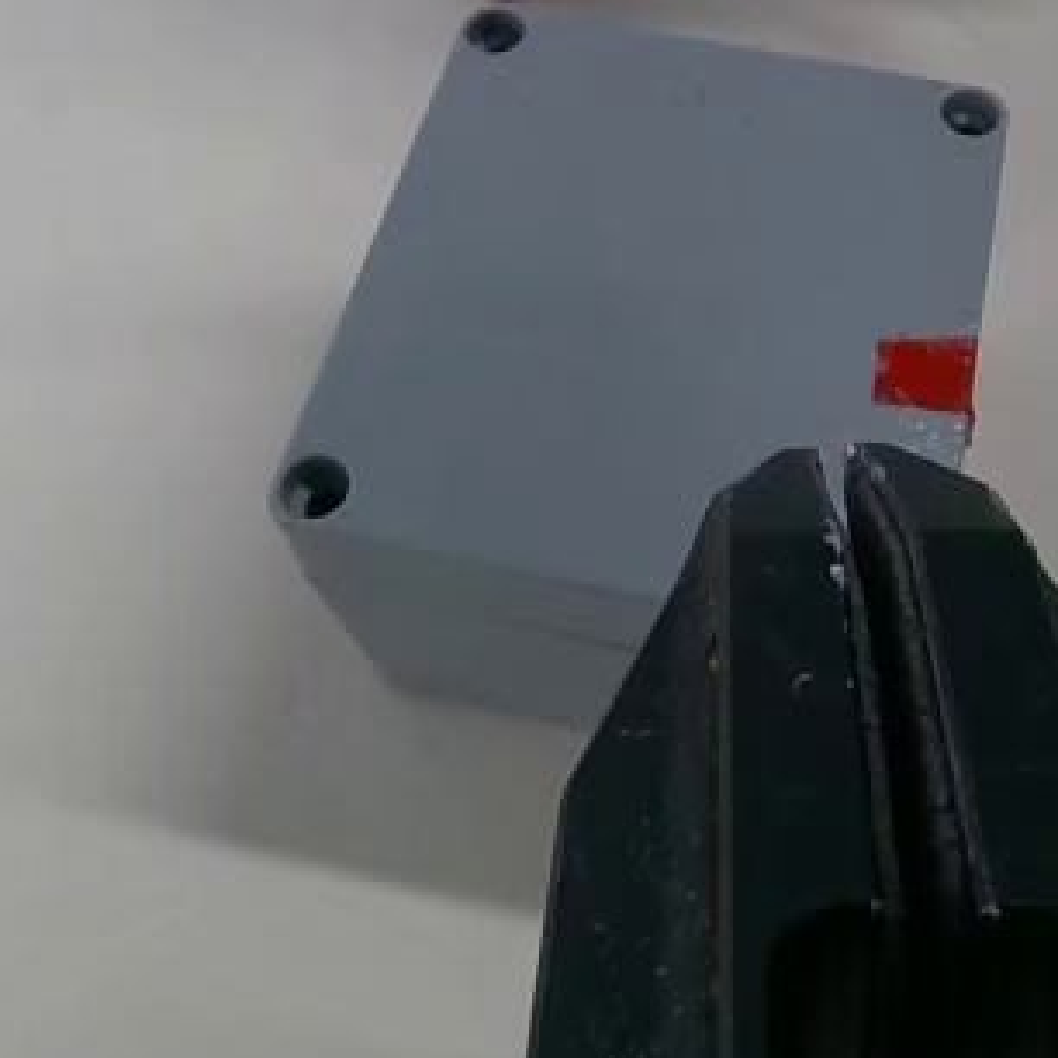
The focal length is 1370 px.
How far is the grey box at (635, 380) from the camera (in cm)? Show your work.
True size ≈ 6.7 cm
Opposite edges: (342, 329), (961, 437)
Size in pixels = √((961 − 342)² + (437 − 329)²) = 628 px
Depth = focal length × true size / size in pixels = 1370 × 6.7 / 628 = 14.6 cm
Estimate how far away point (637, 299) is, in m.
0.151
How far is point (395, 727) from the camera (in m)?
0.180
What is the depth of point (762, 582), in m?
0.071
